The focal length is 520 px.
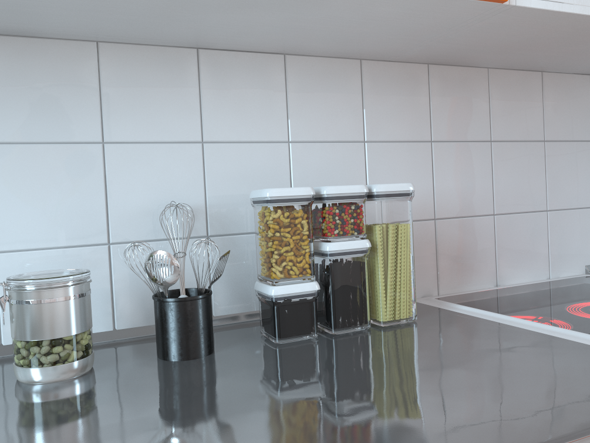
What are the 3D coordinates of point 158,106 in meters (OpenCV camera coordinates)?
(-0.26, -0.22, 0.99)

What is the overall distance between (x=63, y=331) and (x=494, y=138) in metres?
1.09

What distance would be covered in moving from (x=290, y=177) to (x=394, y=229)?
0.26 m

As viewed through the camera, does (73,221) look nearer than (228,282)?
Yes

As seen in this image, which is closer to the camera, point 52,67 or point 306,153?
point 52,67

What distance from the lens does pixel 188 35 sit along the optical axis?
941mm

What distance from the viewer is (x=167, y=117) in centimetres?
99

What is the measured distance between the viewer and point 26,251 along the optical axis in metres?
0.90

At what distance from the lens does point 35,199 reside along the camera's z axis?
0.90 m

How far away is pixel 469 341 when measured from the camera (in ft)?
2.74

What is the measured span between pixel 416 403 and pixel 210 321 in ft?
1.20

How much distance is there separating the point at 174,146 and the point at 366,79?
46 cm

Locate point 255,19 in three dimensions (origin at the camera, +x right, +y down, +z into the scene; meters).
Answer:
(-0.07, -0.34, 0.88)

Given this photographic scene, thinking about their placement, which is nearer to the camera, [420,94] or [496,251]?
[420,94]

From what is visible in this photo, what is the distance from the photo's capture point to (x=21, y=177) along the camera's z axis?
0.89 m

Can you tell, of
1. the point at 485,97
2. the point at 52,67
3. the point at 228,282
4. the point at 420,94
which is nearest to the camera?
the point at 52,67

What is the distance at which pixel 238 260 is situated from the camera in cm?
106

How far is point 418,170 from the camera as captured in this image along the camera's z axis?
1237 millimetres

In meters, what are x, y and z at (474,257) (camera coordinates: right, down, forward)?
(0.45, 0.09, 1.31)

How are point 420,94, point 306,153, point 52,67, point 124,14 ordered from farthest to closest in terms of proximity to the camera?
point 420,94, point 306,153, point 52,67, point 124,14

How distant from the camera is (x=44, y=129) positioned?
35.6 inches

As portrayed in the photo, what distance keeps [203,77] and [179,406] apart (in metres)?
0.65

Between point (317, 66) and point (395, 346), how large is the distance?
618mm
